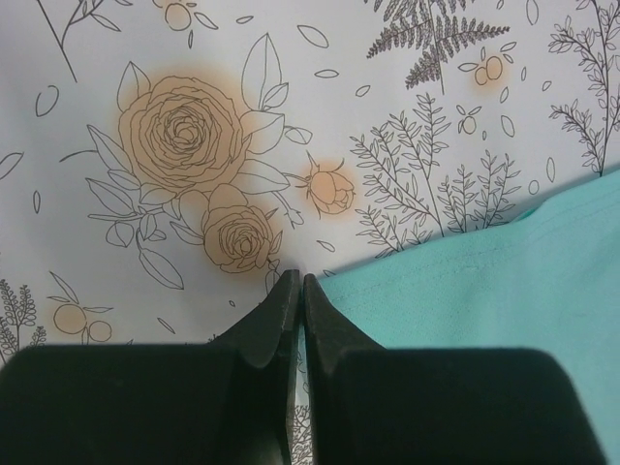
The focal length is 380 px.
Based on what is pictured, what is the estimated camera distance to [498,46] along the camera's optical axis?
15.1cm

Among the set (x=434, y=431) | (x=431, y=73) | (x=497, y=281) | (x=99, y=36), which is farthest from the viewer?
(x=497, y=281)

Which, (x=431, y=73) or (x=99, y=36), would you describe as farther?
(x=431, y=73)

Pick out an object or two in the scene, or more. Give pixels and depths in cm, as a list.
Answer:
- teal fabric (484, 281): 17.0 cm

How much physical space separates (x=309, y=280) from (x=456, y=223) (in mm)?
75

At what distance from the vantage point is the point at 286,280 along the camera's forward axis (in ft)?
0.433

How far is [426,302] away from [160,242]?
113 mm

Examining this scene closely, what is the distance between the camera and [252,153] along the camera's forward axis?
0.452 ft

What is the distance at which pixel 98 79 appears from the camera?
0.397 ft

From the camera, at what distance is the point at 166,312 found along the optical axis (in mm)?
143

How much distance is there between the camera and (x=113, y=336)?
14.0 centimetres

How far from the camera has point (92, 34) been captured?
0.387ft

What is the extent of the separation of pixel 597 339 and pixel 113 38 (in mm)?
261

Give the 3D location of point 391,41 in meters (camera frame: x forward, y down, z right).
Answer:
(0.141, -0.073, 0.033)

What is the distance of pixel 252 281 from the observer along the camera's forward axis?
0.148 m

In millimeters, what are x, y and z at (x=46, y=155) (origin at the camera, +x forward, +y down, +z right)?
(122, -26, -83)

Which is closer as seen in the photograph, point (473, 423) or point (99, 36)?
point (473, 423)

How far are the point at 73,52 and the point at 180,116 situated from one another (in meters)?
0.037
